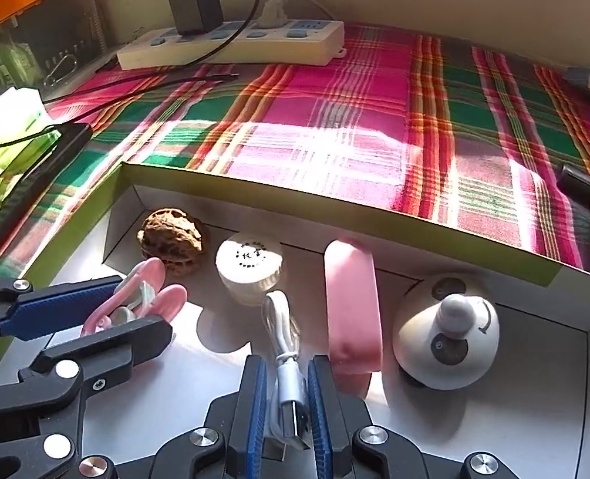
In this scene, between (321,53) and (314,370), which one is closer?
(314,370)

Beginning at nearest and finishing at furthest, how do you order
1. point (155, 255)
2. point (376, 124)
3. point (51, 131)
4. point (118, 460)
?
point (118, 460), point (155, 255), point (376, 124), point (51, 131)

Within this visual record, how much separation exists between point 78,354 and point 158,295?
4.3cm

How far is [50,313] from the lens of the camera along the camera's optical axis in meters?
0.111

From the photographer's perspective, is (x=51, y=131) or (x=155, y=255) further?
(x=51, y=131)

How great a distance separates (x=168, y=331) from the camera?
126mm

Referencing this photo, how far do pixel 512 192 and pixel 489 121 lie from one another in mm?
82

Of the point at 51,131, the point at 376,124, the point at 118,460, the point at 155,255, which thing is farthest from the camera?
the point at 51,131

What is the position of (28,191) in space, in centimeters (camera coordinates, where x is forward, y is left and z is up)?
(21.0, 19.3, 4.1)

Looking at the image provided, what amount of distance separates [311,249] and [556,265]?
102mm

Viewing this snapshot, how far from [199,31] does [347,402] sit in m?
0.380

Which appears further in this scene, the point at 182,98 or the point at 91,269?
the point at 182,98

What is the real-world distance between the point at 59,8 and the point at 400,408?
0.572 metres

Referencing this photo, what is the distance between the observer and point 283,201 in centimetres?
14.5

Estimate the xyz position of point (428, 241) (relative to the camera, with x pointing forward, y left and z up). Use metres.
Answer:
(0.128, -0.050, 0.000)

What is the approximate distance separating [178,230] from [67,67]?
1.469 ft

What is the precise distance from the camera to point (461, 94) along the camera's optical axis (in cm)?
26.0

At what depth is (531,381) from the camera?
0.112m

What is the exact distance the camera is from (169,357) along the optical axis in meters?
0.134

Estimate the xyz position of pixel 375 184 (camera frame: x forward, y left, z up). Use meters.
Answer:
(0.190, -0.043, 0.030)

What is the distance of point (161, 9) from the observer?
16.46 inches

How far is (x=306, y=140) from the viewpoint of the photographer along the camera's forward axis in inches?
8.64

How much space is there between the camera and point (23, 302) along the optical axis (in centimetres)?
10.0
